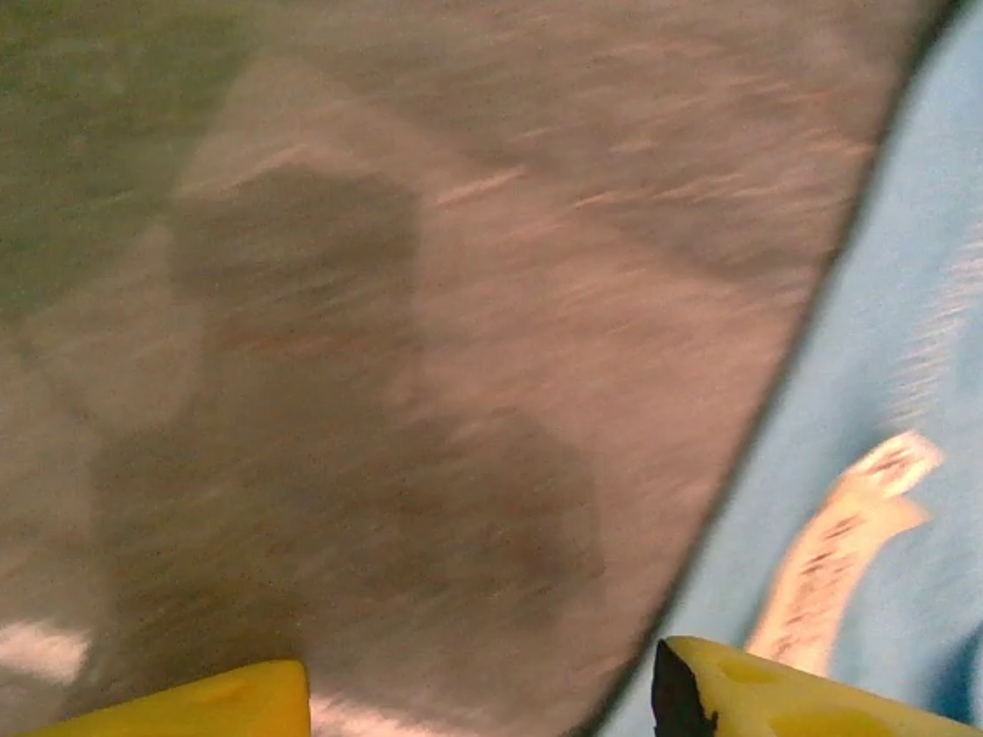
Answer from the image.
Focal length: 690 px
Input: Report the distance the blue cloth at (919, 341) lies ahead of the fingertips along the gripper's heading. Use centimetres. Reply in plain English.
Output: The approach-axis offset between the TCP and the blue cloth at (919, 341) is 3.7 centimetres.
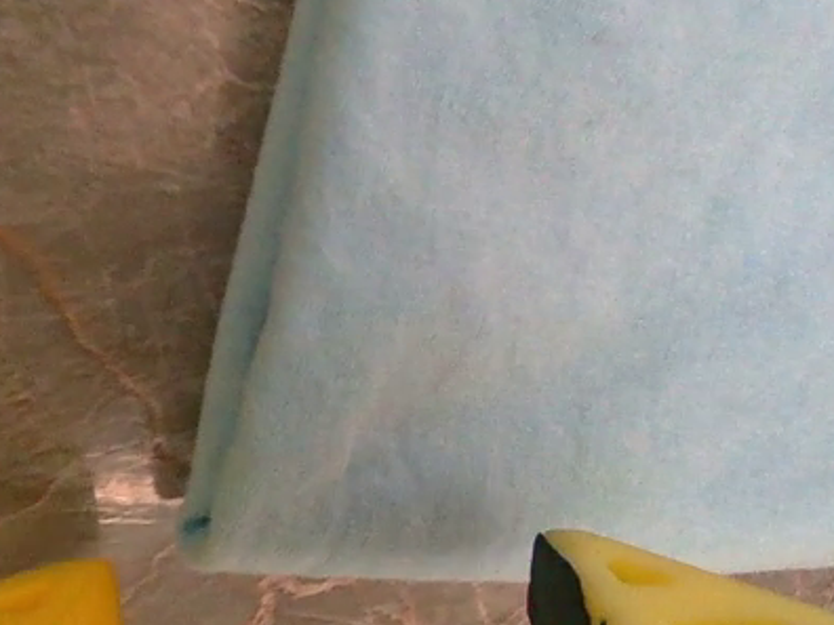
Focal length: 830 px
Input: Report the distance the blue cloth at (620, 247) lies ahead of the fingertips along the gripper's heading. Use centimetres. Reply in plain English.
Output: The approach-axis offset between the TCP and the blue cloth at (620, 247) is 3.9 centimetres.
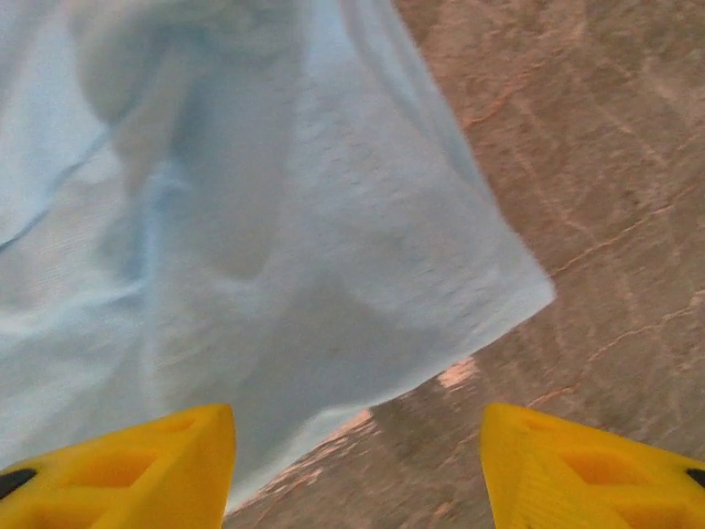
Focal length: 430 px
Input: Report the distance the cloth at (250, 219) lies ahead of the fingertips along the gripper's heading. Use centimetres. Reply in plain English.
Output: The approach-axis offset between the TCP and the cloth at (250, 219) is 3.5 centimetres.
